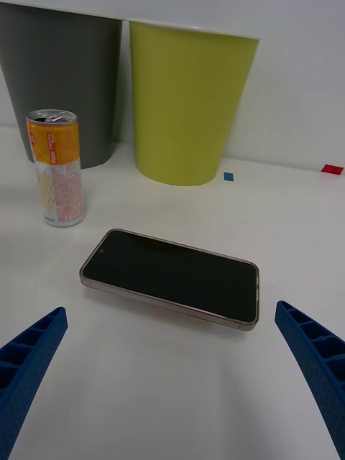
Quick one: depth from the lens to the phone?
26.1 cm.
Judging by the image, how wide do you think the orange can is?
4.8 cm.
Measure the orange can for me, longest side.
13.9 cm.
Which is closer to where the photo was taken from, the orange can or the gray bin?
The orange can.
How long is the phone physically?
16.2 cm.
